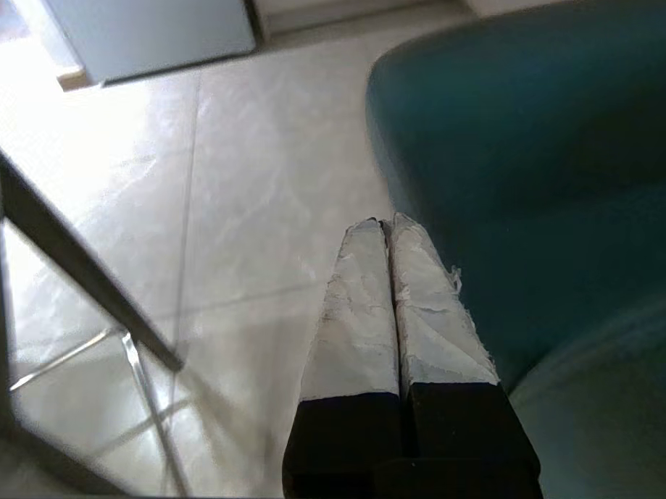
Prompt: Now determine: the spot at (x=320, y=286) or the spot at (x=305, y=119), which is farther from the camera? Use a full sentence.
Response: Of the spot at (x=320, y=286) and the spot at (x=305, y=119), the one sitting further away is the spot at (x=305, y=119).

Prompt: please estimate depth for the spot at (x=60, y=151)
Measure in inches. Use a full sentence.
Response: The spot at (x=60, y=151) lies at roughly 59.4 in from the camera.

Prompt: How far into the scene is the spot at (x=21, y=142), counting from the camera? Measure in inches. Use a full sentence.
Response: The camera sees the spot at (x=21, y=142) at a depth of 62.2 in.

